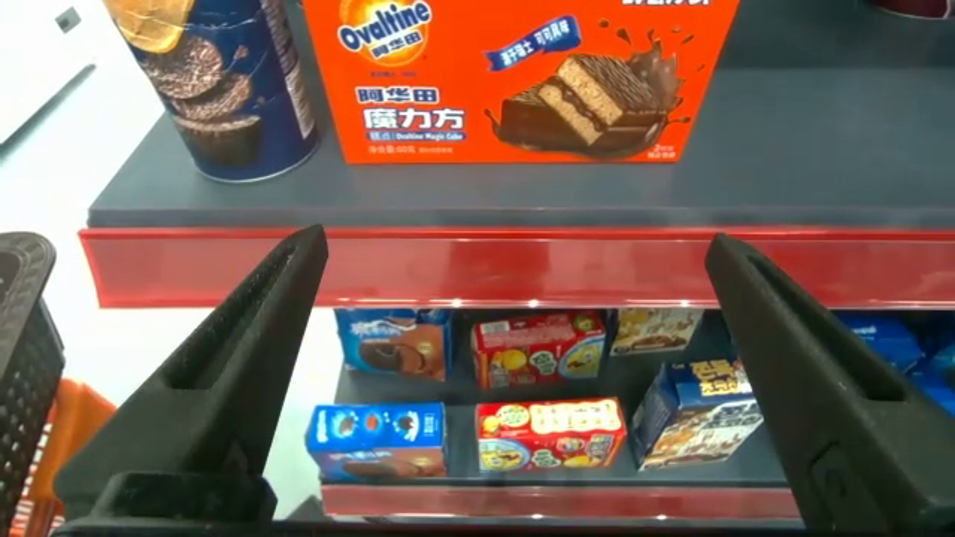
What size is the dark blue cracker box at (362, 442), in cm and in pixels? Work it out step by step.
True size ≈ 13.6 cm
Endpoints: (306, 444), (443, 440)
Apparent size = sqrt((443 - 306)^2 + (444 - 440)^2) = 137 px
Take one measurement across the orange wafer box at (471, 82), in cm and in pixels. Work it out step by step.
True size ≈ 17.3 cm
Endpoints: (324, 82), (708, 82)
Apparent size = 708 - 324 = 384 px
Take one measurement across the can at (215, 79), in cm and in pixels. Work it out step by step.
True size ≈ 6.6 cm
Endpoints: (160, 97), (297, 54)
Apparent size = sqrt((297 - 160)^2 + (97 - 54)^2) = 144 px
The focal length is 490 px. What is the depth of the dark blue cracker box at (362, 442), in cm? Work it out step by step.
Distance = focal length * true size / apparent size = 490 * 13.6 / 137 = 48.6 cm
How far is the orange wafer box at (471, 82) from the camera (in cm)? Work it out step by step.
Distance = focal length * true size / apparent size = 490 * 17.3 / 384 = 22.1 cm
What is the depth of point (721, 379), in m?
0.445
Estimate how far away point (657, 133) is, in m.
0.236
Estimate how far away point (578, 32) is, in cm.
20.1
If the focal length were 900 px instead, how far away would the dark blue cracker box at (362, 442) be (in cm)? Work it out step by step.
Distance = focal length * true size / apparent size = 900 * 13.6 / 137 = 89.3 cm
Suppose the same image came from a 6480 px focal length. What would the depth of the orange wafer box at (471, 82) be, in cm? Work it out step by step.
Distance = focal length * true size / apparent size = 6480 * 17.3 / 384 = 291.9 cm
